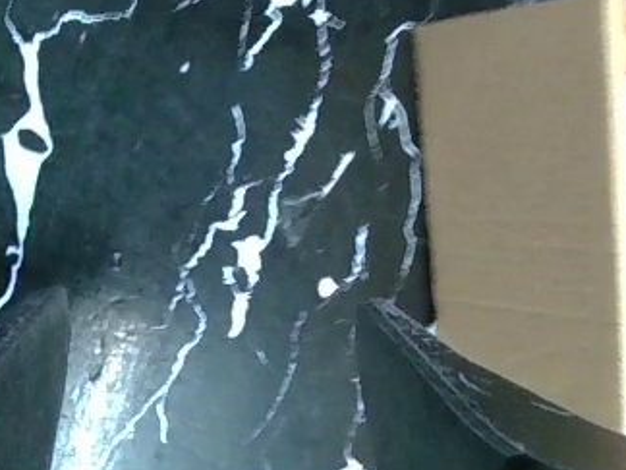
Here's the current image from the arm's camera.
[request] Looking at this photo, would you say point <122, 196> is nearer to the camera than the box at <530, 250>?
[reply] Yep.
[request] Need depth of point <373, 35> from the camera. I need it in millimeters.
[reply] 226 mm.
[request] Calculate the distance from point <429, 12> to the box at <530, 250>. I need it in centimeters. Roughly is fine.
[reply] approx 8 cm
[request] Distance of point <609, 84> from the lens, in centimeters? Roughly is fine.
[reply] Approximately 20 cm.
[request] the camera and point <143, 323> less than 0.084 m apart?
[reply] Nope.
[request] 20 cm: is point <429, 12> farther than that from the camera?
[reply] Yep.
